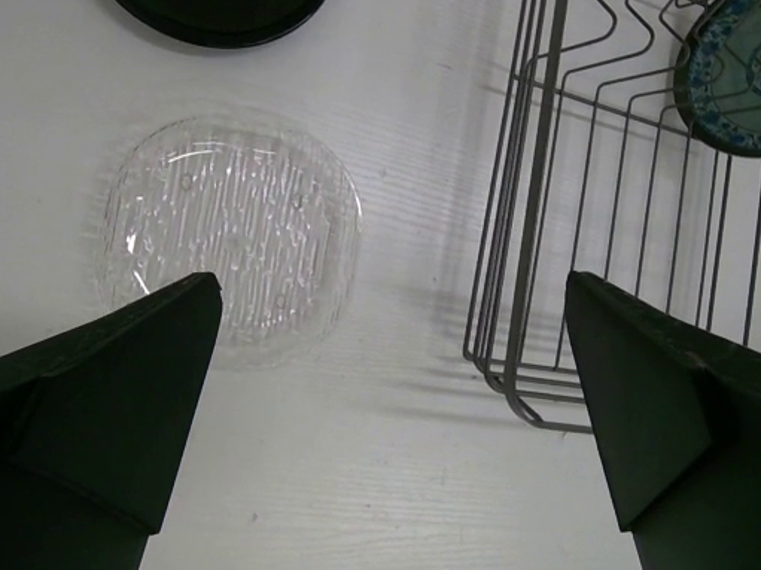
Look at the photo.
Does 500 millimeters of forward motion overshoot the rack at 606,189, in terms of where the gripper's fingertips end up? -> yes
Judging by the photo, are the gripper fingertips left of the rack at 606,189 or right of it? -> left
